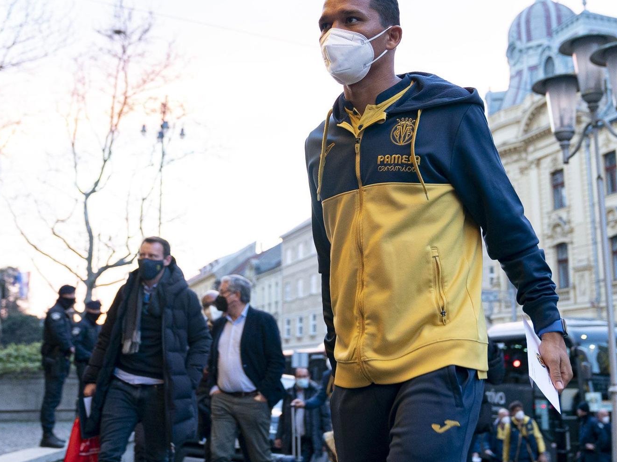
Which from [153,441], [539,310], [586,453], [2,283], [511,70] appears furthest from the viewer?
[2,283]

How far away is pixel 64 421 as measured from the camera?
50.6 ft

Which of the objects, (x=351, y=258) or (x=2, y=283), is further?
(x=2, y=283)

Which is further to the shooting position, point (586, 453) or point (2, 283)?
point (2, 283)

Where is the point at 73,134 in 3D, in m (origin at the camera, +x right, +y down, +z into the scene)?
(-5.98, -2.46, 21.76)

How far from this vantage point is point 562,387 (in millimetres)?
2424

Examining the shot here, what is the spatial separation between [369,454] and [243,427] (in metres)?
4.71

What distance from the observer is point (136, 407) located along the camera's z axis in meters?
5.55

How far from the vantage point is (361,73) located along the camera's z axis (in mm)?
2740

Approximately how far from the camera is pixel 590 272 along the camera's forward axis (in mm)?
39182

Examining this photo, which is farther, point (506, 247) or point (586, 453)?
point (586, 453)

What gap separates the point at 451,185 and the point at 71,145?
66.5ft

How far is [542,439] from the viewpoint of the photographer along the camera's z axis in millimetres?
13759

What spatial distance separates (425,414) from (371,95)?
1.07 meters

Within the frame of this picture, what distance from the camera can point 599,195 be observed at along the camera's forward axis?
10225 millimetres

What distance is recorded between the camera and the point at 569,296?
4060cm

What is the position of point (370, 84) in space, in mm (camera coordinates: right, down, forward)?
(200, -473, 2782)

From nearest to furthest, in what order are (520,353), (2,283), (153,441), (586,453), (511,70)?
(153,441) → (586,453) → (520,353) → (511,70) → (2,283)

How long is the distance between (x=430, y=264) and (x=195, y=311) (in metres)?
3.79

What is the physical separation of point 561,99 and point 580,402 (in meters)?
7.55

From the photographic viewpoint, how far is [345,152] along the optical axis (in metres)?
2.69

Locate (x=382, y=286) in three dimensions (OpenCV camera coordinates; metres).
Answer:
(0.21, 0.16, 2.43)

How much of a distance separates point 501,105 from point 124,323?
48.1m
